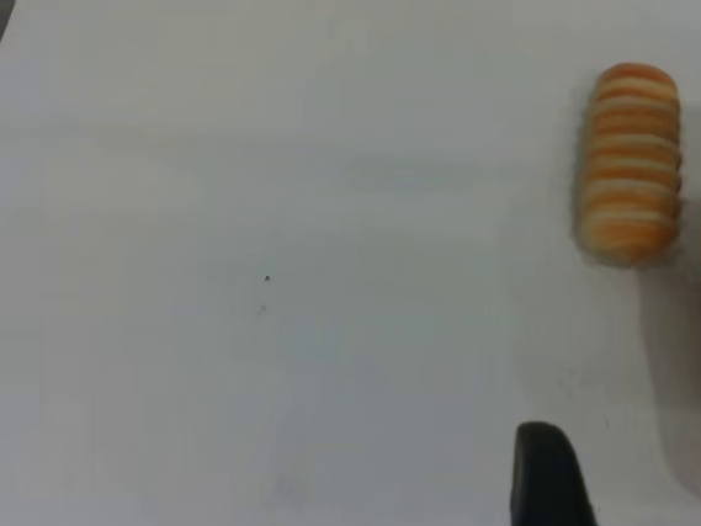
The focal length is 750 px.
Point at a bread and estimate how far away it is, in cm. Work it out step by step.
Pixel: (628, 208)
Endpoints: (583, 162), (679, 164)
Apparent size = sqrt((679 - 583)^2 + (164 - 162)^2) = 96 px
Actual size: about 5.9 cm
Depth = focal length * actual size / apparent size = 750 * 5.9 / 96 = 46.1 cm
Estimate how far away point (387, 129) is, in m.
0.528
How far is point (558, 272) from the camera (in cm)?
49.3
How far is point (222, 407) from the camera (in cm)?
44.5
